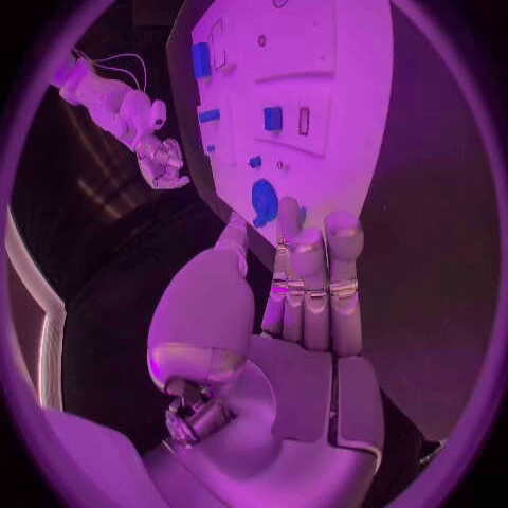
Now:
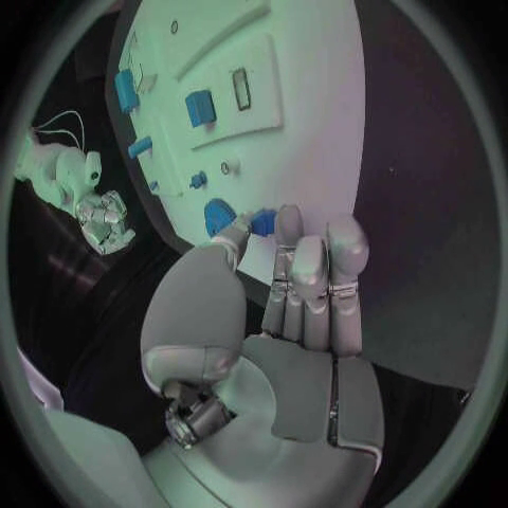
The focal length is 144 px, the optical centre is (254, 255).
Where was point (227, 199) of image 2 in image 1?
[274, 185]
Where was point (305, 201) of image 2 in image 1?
[327, 209]
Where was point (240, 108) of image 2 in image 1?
[300, 132]
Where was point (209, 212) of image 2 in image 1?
[256, 187]
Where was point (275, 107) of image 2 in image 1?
[322, 144]
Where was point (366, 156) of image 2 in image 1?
[371, 196]
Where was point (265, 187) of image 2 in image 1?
[303, 189]
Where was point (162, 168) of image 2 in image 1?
[223, 138]
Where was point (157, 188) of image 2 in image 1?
[213, 152]
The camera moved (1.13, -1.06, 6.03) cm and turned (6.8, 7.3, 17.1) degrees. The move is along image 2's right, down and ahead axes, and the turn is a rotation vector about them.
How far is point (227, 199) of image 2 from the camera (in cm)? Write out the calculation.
In image 1: (274, 185)
Lens distortion: too large to triangulate
Depth: about 16.5 cm
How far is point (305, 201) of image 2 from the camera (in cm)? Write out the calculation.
In image 1: (327, 209)
Lens distortion: too large to triangulate
Depth: about 11.2 cm
